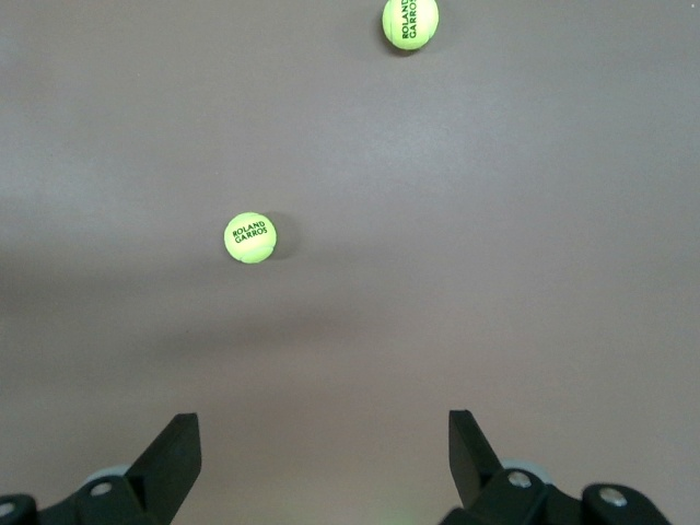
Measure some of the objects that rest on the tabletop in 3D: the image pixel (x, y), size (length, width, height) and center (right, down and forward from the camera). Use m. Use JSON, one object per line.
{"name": "yellow tennis ball", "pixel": [249, 237], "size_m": [0.061, 0.061, 0.061], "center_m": [-0.130, -0.035, 0.570]}

